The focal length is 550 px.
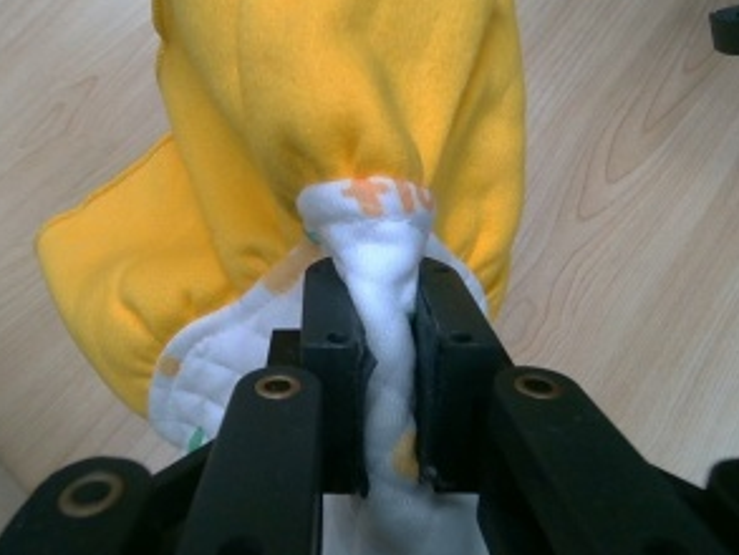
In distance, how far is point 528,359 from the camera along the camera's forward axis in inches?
10.41

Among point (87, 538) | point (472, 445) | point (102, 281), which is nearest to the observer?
point (87, 538)

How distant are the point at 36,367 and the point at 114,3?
9.07 inches

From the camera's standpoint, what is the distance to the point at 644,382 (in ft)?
0.863

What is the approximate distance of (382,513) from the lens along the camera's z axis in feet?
0.273

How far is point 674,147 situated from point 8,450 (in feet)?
1.210

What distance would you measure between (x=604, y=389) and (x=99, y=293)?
0.219 metres

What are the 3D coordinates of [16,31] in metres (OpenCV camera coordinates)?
(-0.222, -0.155, 0.322)

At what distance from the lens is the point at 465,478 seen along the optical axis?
8.2 centimetres

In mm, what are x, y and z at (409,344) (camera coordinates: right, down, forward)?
(6, 11, 88)

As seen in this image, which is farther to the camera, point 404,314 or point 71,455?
point 71,455

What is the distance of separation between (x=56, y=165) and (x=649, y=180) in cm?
32.1

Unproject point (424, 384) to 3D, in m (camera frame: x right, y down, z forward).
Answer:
(0.008, 0.016, 0.083)

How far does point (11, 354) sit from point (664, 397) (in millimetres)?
312

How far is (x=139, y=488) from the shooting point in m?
0.056

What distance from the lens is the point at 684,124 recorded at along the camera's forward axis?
1.016ft

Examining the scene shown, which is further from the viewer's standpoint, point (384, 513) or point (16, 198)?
point (16, 198)

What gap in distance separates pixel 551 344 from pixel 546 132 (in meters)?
0.118

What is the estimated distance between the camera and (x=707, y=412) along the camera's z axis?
26.0 centimetres

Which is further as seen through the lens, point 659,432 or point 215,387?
point 659,432

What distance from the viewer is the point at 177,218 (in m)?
0.158

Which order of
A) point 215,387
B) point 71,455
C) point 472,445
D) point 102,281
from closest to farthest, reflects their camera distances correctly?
point 472,445
point 215,387
point 102,281
point 71,455

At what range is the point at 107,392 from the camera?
251 mm
